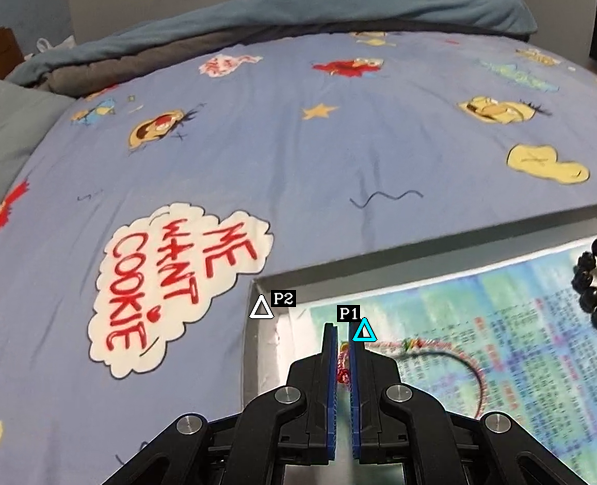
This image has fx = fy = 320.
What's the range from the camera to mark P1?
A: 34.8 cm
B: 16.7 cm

B

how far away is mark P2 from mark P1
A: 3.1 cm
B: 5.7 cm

B

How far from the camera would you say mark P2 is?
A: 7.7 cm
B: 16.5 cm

B

